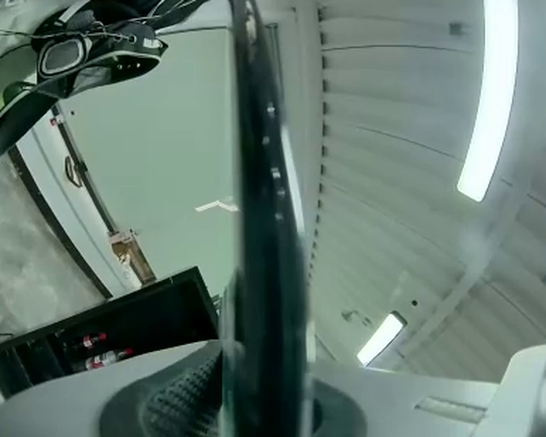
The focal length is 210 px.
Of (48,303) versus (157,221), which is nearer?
(48,303)

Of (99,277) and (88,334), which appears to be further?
(99,277)

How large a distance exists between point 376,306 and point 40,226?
3.416 metres

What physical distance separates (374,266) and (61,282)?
2.945 m

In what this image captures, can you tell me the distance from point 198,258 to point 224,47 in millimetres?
2244

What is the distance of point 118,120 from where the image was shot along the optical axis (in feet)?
4.468

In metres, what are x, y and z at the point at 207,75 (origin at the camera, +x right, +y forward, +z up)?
(-0.502, 1.624, 1.252)

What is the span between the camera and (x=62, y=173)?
44.01 inches

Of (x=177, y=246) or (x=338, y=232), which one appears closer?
(x=177, y=246)

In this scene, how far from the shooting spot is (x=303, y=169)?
2406mm

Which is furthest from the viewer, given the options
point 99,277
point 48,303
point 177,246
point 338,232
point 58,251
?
point 338,232

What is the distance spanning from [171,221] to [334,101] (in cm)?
201.8

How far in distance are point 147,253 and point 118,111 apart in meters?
1.476

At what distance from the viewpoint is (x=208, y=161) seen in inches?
78.65

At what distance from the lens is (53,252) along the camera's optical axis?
3.562 ft

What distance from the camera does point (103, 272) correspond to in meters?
1.608

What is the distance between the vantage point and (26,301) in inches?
24.39

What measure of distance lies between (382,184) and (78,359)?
242.1 centimetres

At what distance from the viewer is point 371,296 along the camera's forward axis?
243.3 cm

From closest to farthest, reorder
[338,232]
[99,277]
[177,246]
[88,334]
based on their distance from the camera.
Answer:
[88,334]
[99,277]
[177,246]
[338,232]

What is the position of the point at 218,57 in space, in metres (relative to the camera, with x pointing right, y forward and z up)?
(-0.394, 1.601, 1.413)

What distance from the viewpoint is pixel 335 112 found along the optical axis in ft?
6.688

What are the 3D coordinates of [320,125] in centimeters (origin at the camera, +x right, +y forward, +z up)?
(51.7, 222.4, 97.1)
